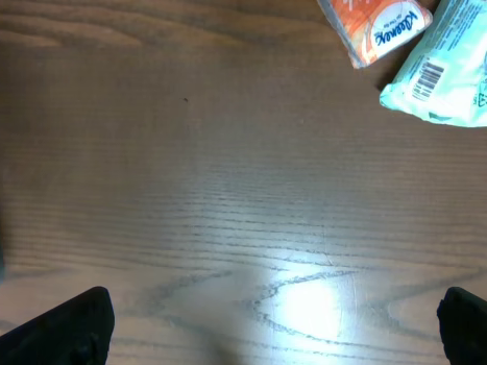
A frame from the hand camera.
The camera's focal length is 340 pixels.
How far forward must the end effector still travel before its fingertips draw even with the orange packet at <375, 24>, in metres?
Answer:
Roughly 0.16 m.
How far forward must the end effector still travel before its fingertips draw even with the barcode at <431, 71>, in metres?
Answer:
Roughly 0.16 m.
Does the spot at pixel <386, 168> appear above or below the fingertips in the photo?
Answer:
In the photo, the spot at pixel <386, 168> is above the fingertips.
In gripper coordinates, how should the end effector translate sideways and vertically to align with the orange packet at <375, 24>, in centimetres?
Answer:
It's 6 cm to the right and 7 cm up in the gripper's frame.
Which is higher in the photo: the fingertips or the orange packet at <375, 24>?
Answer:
In the photo, the orange packet at <375, 24> appears higher than the fingertips.
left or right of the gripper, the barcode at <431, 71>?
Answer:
Easy: right.
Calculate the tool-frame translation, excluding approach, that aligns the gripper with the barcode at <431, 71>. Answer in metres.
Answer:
The in-plane displacement from the gripper axis to the barcode at <431, 71> amounts to 0.10 m to the right and 0.04 m up.
